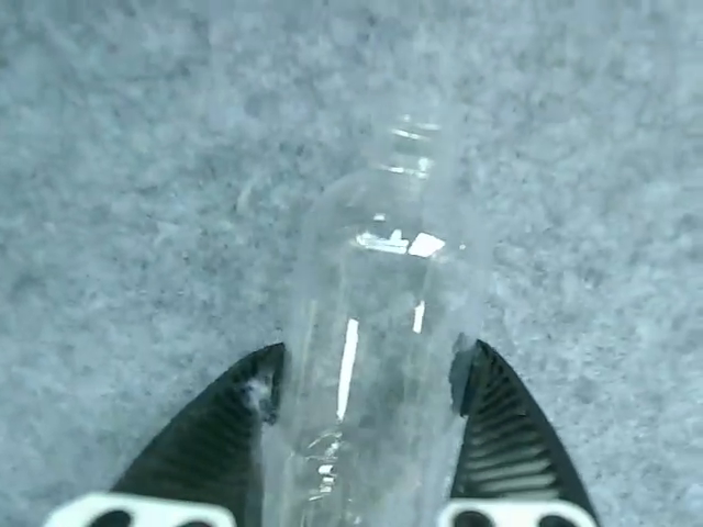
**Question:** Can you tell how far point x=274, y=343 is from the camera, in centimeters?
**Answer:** 13.1 cm

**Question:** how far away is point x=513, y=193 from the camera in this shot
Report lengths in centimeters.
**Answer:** 12.4 cm

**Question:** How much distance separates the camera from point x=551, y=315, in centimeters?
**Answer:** 13.2 cm

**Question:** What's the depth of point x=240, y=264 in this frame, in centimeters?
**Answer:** 12.5 cm

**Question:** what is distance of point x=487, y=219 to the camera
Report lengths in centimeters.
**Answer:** 12.5 cm

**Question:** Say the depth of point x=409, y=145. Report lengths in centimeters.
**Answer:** 12.0 cm

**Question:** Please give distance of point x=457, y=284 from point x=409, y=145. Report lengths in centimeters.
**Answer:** 3.7 cm

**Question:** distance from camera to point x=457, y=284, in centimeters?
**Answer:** 12.5 cm

